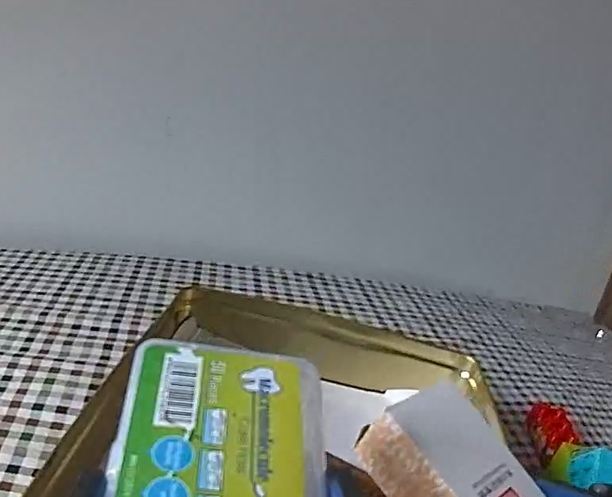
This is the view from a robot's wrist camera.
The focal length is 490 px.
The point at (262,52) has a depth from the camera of 17.1 inches.
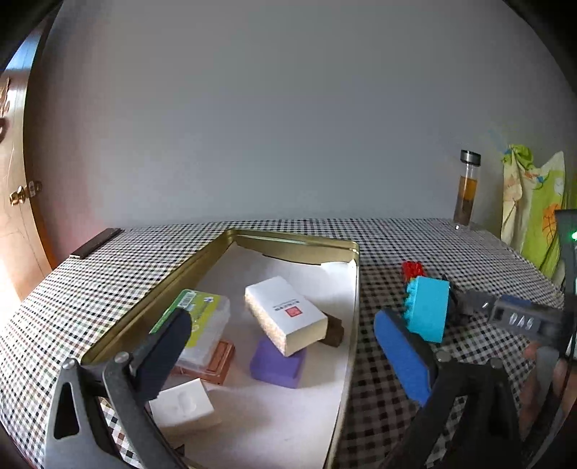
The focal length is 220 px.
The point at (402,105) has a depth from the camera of 15.3 inches.
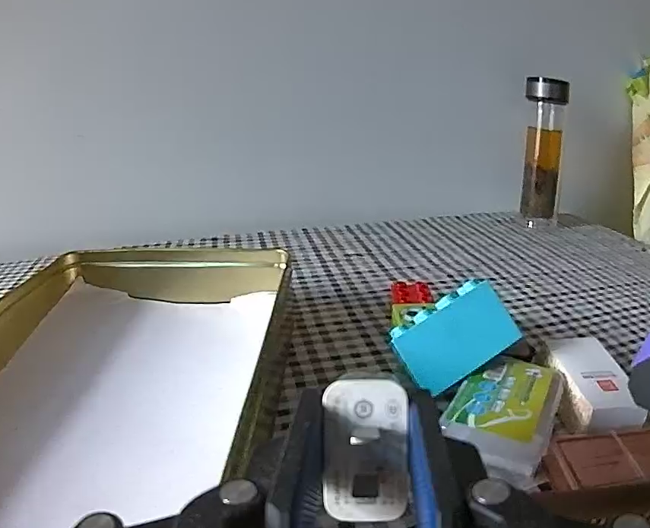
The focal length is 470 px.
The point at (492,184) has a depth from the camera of 25.6 inches.
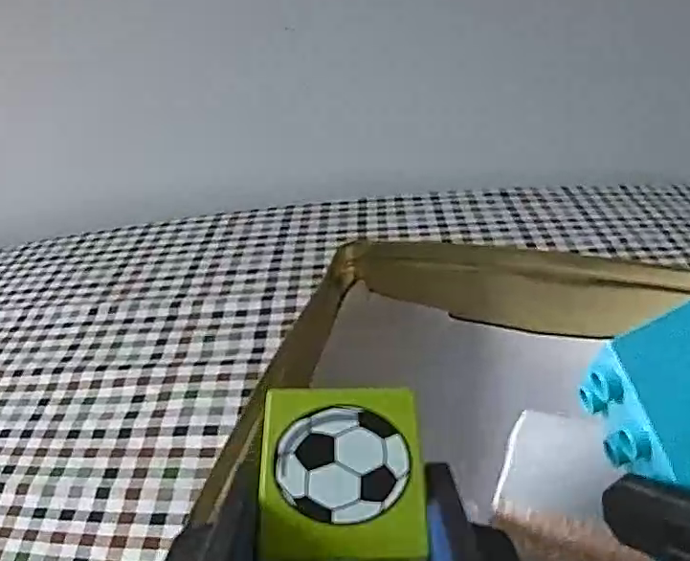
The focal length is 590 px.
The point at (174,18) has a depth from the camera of 15.4 inches.
